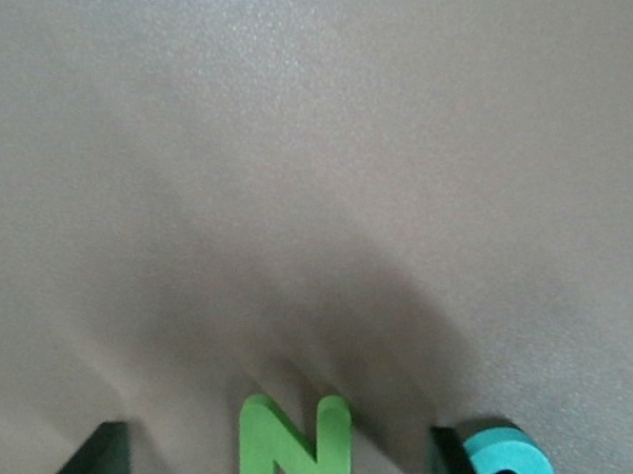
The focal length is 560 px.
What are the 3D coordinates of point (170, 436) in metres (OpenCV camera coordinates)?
(-0.040, 0.055, 0.152)

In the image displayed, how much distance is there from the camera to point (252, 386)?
0.15 meters

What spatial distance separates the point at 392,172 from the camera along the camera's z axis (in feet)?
0.47

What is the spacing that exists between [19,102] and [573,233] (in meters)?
0.15

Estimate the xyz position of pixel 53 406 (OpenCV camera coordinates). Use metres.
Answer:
(-0.073, 0.047, 0.151)

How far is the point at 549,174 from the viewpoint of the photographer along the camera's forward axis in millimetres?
143

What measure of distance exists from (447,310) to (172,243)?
75 mm

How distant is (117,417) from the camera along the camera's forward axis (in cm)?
15.2

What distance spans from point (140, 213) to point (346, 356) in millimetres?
67

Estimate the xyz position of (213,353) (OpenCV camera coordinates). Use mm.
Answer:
(-28, 32, 149)

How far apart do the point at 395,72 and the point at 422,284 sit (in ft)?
0.18

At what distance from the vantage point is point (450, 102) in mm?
142

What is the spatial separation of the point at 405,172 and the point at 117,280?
0.08 meters

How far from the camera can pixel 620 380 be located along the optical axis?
149 millimetres

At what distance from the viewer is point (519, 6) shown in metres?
0.14

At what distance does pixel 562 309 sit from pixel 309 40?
9.6 cm

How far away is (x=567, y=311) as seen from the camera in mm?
147

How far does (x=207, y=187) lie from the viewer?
0.14 m
